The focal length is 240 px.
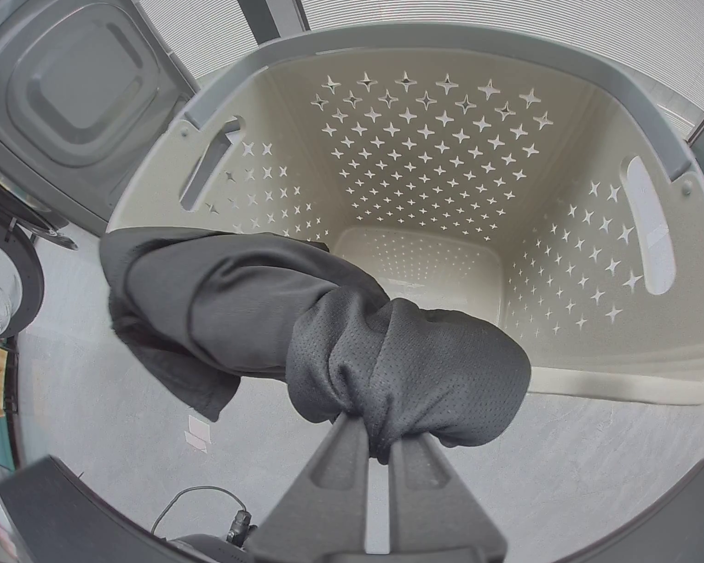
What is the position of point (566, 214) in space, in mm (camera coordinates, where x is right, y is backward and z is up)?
(232, -194, 72)

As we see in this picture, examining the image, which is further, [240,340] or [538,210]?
[538,210]

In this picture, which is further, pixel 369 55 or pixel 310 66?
pixel 310 66

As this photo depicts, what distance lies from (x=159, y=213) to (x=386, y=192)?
0.301 metres

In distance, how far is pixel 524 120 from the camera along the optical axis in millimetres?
164

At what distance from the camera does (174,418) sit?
45.9cm

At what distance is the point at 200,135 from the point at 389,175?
0.787 feet

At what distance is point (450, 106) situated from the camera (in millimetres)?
190

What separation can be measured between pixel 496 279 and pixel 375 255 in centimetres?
22.9

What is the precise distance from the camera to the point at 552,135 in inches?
6.27

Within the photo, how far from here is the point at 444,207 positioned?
0.339 meters

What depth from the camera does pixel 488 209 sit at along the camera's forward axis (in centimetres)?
30.0

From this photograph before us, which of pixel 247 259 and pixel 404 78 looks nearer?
pixel 247 259

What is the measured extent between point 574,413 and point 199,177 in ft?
2.097

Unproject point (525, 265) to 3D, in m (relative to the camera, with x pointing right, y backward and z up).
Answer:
(0.249, -0.292, 0.021)

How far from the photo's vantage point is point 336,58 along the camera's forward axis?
0.179m

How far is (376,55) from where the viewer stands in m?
0.166
